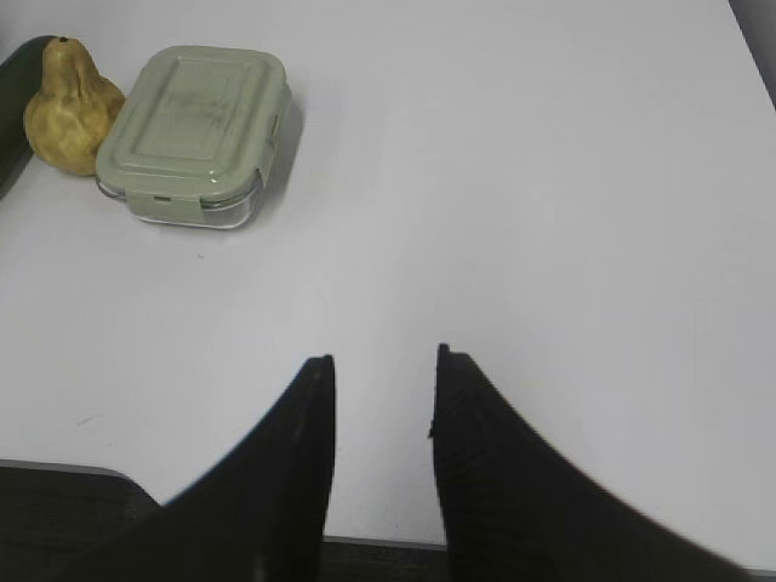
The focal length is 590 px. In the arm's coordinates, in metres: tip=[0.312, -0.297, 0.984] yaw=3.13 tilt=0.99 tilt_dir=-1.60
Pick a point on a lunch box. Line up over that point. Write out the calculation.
Lunch box: at (194, 132)
Where the gripper would land: (366, 548)
Offset right in the image: about -0.111 m
Offset up in the image: about 0.238 m
Image right, in the arm's axes = (cos(yaw), sin(yaw)) = (cos(3.13), sin(3.13)) = (-1.000, 0.012)
Image up, in the arm's axes = (-sin(yaw), cos(yaw)) = (-0.012, -1.000)
Move = offset right * image right + offset up * image up = -0.111 * (-1.000, 0.012) + 0.238 * (-0.012, -1.000) = (0.108, -0.239) m
Goal = tip + move = (0.312, -0.297) + (0.108, -0.239) = (0.420, -0.536) m
Length of the move = sqrt(0.108^2 + (-0.239)^2) = 0.262 m
Already lined up (within 0.02 m)? 0.262 >= 0.02, so no
